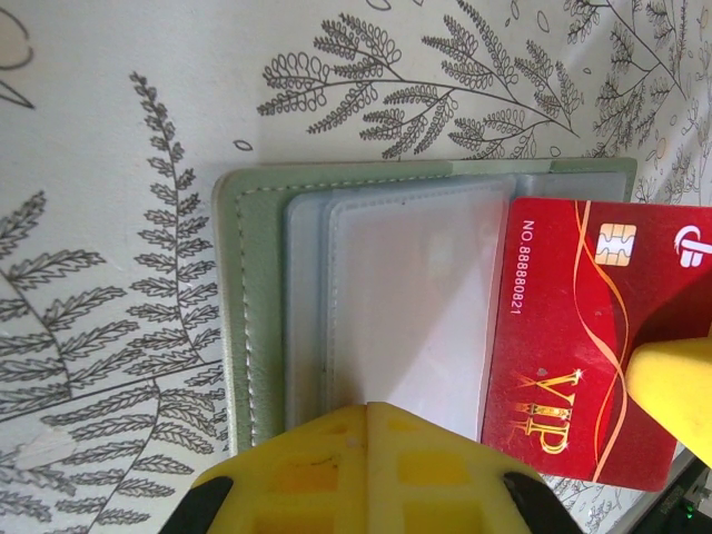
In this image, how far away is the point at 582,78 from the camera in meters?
0.134

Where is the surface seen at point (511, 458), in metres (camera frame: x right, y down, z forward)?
(0.024, 0.030, 0.067)

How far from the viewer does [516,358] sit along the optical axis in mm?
122

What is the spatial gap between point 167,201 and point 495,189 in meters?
0.077

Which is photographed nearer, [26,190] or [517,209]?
[26,190]

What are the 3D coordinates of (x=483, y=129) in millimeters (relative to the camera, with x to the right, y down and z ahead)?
(32, -35, 111)

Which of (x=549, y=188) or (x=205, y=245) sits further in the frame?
(x=549, y=188)

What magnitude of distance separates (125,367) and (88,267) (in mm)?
18

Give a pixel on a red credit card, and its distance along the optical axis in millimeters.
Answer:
[584,345], 117 millimeters

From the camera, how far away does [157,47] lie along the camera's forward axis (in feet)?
0.206

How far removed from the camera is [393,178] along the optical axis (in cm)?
9.3

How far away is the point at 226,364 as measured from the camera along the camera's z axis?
0.080 meters

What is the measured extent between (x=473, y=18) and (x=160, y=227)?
0.084m

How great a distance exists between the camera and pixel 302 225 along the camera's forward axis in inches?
3.03

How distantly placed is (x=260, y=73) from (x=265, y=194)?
20 millimetres

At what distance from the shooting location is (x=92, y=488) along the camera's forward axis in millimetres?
72

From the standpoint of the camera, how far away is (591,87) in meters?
0.138

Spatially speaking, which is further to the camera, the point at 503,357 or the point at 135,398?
the point at 503,357
